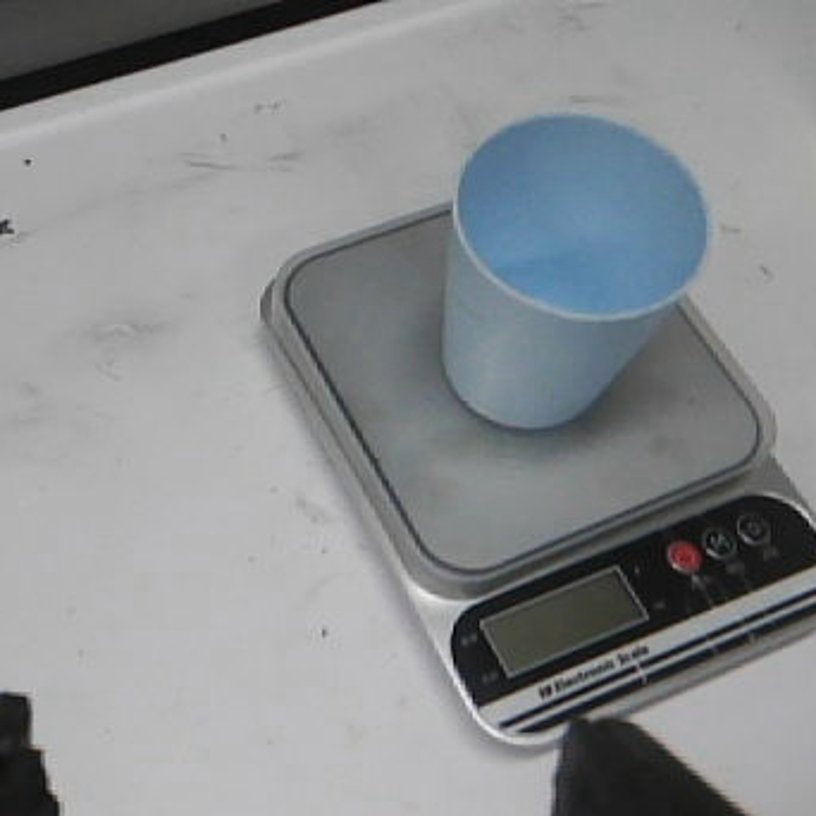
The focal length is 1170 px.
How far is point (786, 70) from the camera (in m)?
0.545
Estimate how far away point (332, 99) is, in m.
0.518
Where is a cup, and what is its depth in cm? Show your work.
Position in the image: (580, 227)
Endpoints: (453, 389), (643, 135)
Apparent size = √((643 - 453)² + (389 - 135)²) = 317 px
Actual size ≈ 9.8 cm
Distance = focal length · actual size / apparent size = 1170 · 9.8 / 317 = 36.2 cm
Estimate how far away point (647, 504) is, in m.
0.395
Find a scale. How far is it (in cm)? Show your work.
Position in the image: (607, 559)
Endpoints: (380, 535), (724, 350)
Apparent size = √((724 - 380)² + (535 - 350)²) = 391 px
Actual size ≈ 14.5 cm
Distance = focal length · actual size / apparent size = 1170 · 14.5 / 391 = 43.4 cm
